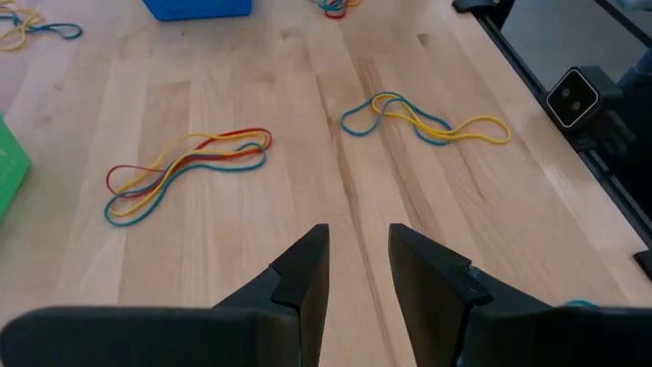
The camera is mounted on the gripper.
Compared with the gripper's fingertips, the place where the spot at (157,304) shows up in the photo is lower.
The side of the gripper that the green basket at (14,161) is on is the left.
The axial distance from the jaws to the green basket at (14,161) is 18.1 cm.
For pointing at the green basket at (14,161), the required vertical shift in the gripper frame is down.
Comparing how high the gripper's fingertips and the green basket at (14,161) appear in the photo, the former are lower.
